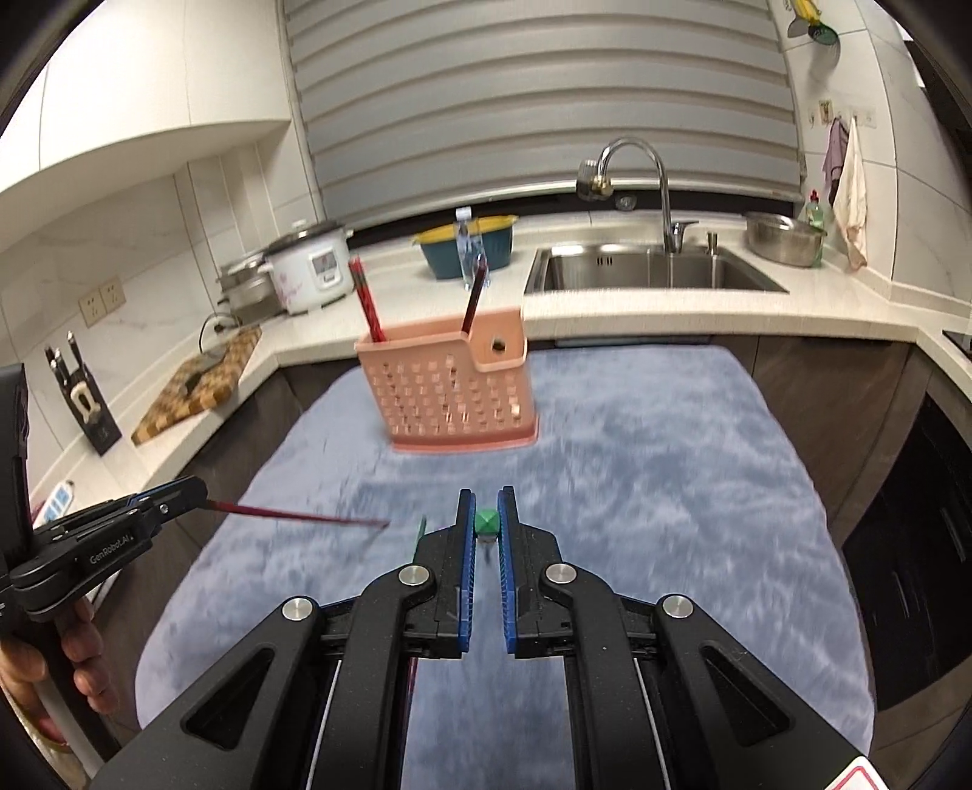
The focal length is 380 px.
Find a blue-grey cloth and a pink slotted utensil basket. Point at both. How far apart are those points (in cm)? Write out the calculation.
Blue-grey cloth: pixel (663, 476), depth ≈ 34.2 cm
Pink slotted utensil basket: pixel (447, 391), depth ≈ 40.3 cm
Offset across the image ≈ 23.3 cm
Depth offset = 40.3 − 34.2 = 6.1 cm
Straight-line distance = √(offset across the image² + depth offset²) = √(23.3² + 6.1²) = 24.1 cm
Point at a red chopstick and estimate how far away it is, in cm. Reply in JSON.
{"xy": [356, 267], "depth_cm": 42.3}
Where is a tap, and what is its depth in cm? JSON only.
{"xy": [592, 174], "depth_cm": 73.9}
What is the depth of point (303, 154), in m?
0.992
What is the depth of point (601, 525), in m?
0.313
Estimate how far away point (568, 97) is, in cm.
81.2
